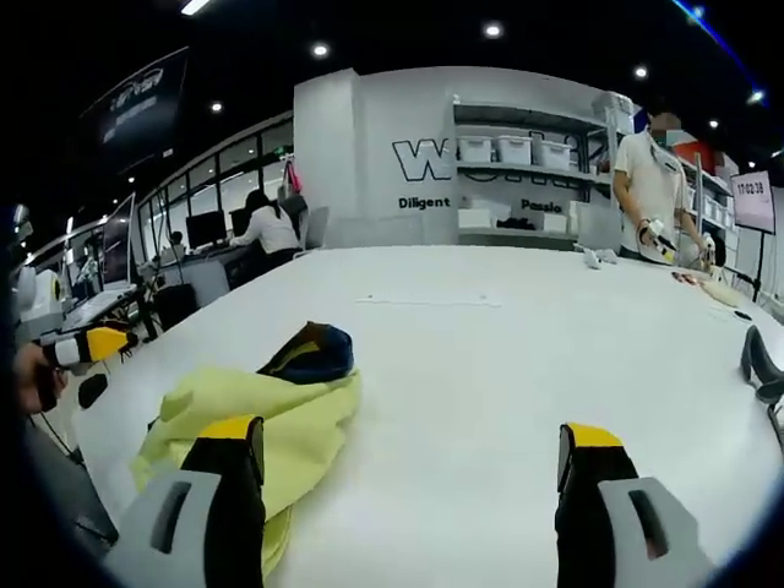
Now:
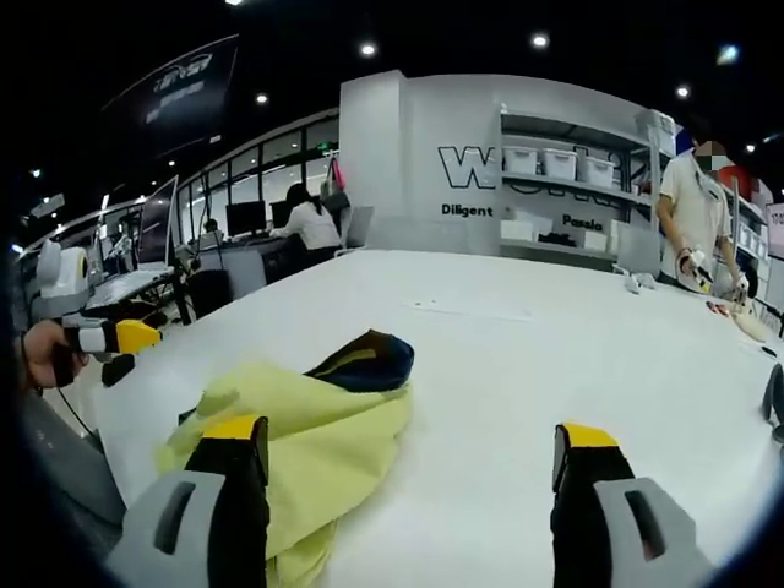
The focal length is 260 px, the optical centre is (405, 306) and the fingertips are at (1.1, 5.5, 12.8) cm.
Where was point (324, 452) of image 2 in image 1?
[273, 443]
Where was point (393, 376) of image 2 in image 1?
[336, 366]
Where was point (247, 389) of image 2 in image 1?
[200, 390]
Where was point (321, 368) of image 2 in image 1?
[272, 364]
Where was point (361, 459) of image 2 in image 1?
[308, 448]
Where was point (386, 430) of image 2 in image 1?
[330, 418]
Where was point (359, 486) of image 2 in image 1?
[308, 474]
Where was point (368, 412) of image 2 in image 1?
[312, 402]
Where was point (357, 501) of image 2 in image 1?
[308, 489]
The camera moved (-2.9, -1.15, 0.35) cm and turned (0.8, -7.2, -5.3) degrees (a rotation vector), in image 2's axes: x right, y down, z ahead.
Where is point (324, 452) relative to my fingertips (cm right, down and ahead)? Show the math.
Match in image 1: (273, 443)
Lens distortion: too large to triangulate
Depth ≈ 17.3 cm
Right of the camera ≈ -6.4 cm
Down from the camera ≈ 11.5 cm
From the fingertips = (right, down, depth) - fingertips = (-6.4, 11.5, 17.3) - (1.1, 5.5, 12.8) = (-7.5, 6.0, 4.5) cm
Between the fingers? no
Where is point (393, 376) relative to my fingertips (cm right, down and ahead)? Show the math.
Match in image 1: (336, 366)
Lens distortion: too large to triangulate
Depth ≈ 24.4 cm
Right of the camera ≈ -1.2 cm
Down from the camera ≈ 6.8 cm
From the fingertips = (right, down, depth) - fingertips = (-1.2, 6.8, 24.4) - (1.1, 5.5, 12.8) = (-2.3, 1.3, 11.6) cm
Between the fingers? no
